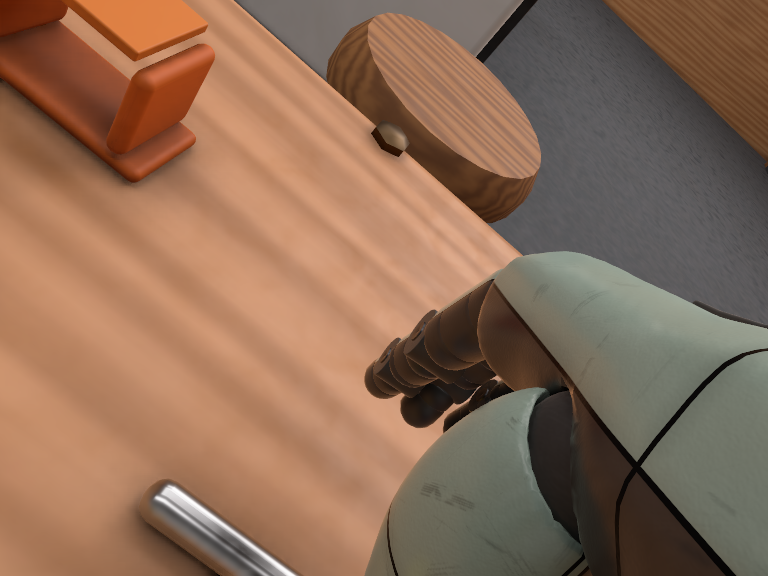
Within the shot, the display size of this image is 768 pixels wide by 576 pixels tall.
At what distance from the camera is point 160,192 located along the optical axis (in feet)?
0.93

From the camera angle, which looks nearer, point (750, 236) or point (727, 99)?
point (750, 236)

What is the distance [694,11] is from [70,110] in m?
5.97

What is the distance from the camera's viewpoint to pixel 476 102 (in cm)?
98.0

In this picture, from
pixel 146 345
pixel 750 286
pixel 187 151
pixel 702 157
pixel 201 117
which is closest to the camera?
pixel 146 345

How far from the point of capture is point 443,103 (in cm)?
90.6

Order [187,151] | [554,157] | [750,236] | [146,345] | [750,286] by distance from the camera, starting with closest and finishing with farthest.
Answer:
[146,345], [187,151], [554,157], [750,286], [750,236]

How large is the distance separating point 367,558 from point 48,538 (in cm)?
11.2

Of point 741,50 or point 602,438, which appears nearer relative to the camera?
point 602,438

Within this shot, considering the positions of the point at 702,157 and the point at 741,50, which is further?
the point at 741,50

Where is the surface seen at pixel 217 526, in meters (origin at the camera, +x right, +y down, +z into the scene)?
(-0.053, 0.076, 0.200)

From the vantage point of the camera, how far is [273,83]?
38.5cm

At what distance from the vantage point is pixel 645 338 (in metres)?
0.08

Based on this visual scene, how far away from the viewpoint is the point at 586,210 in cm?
250.2

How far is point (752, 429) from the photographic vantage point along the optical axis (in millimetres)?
61

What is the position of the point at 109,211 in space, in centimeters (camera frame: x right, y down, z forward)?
(-11.4, -3.2, 26.1)

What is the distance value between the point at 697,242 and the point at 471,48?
2.00m

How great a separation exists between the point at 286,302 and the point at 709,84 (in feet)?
20.00

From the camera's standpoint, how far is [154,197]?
279 mm

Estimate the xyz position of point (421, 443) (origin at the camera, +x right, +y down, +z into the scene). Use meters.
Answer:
(0.017, 0.072, 0.290)

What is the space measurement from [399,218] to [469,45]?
142.6 centimetres

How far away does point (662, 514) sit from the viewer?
62 mm

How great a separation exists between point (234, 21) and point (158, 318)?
0.24 meters
